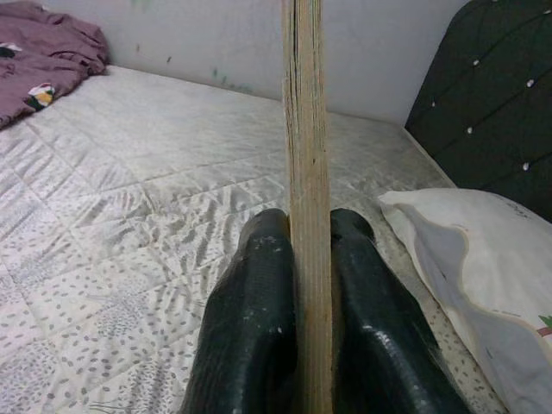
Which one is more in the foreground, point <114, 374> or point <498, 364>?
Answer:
point <114, 374>
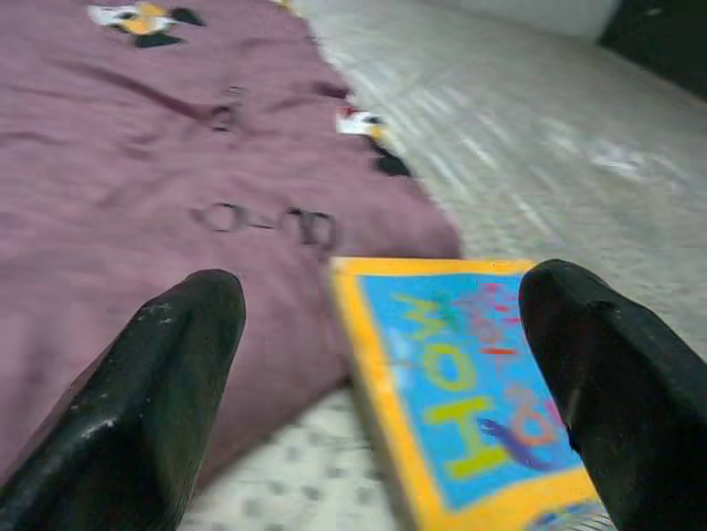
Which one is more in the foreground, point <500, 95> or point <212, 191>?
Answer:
point <212, 191>
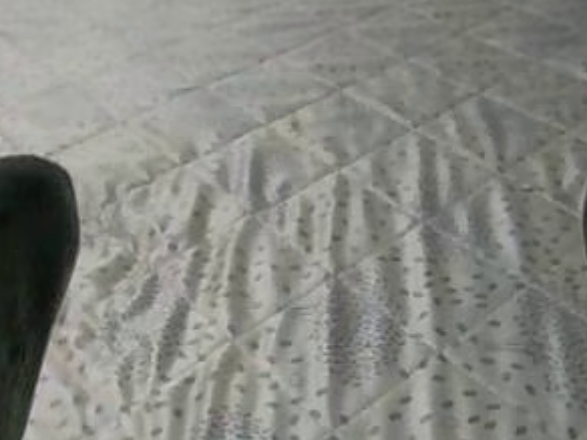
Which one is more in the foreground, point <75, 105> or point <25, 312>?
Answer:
point <25, 312>
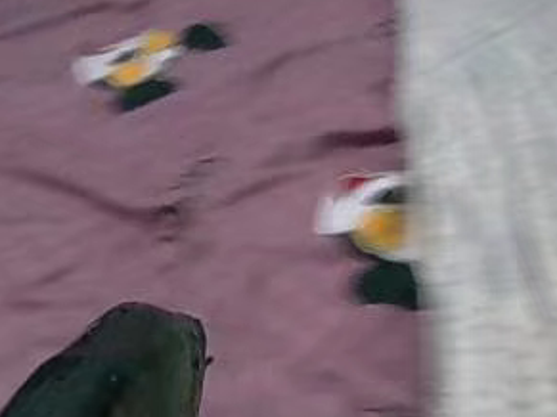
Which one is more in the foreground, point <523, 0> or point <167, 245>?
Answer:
point <167, 245>
